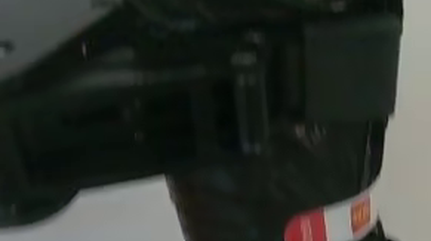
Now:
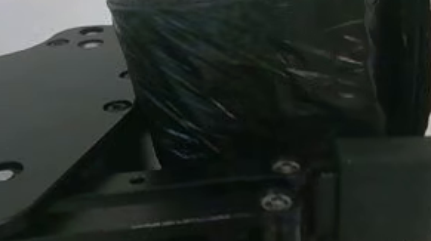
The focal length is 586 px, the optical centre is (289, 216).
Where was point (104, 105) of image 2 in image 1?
[91, 2]
